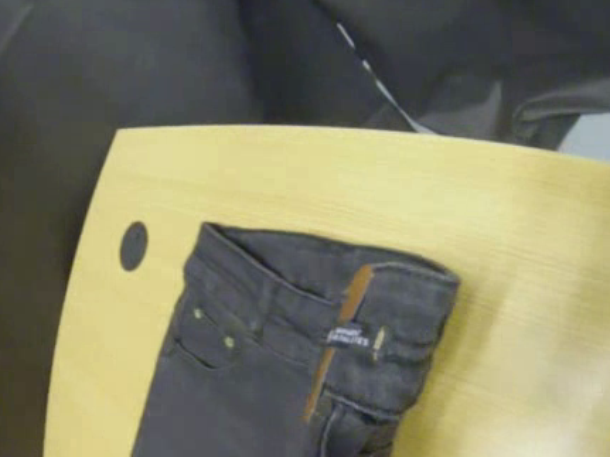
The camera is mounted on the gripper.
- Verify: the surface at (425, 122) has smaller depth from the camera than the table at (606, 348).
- no
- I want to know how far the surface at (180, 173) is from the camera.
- 17.6 inches
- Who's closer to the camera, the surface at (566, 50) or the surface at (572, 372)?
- the surface at (572, 372)
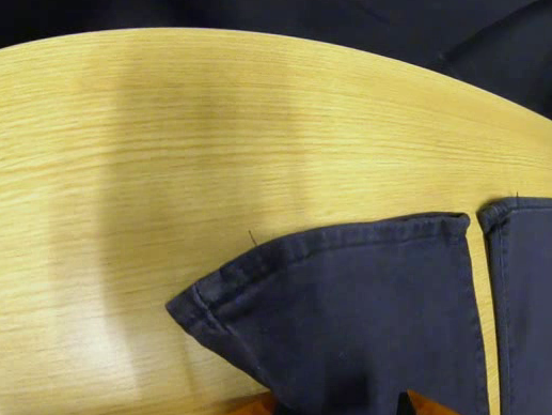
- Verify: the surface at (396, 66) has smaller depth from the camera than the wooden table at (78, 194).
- no
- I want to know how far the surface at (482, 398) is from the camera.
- 6.5 inches
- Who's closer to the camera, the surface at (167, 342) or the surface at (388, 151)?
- the surface at (167, 342)
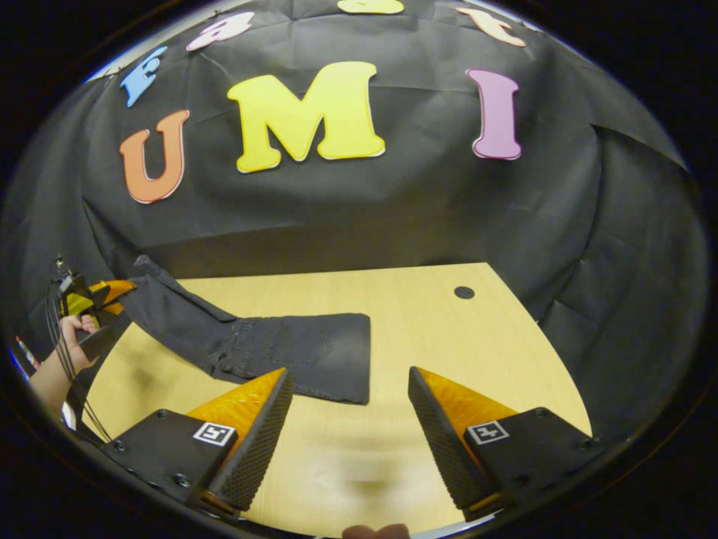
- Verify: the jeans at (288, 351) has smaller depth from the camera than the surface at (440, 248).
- yes
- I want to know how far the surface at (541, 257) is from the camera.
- 23.8 inches
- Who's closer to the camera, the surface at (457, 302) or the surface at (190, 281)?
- the surface at (457, 302)
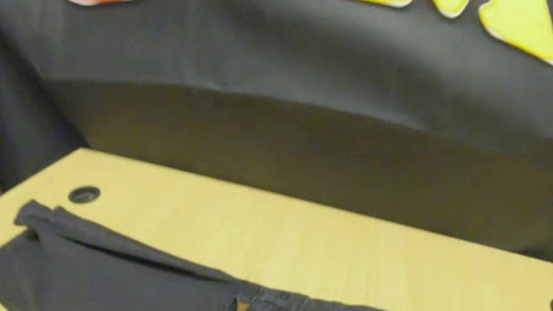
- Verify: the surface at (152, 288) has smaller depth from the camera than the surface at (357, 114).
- yes
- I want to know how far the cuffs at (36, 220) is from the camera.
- 11.6 inches
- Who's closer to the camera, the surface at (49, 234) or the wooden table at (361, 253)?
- the surface at (49, 234)
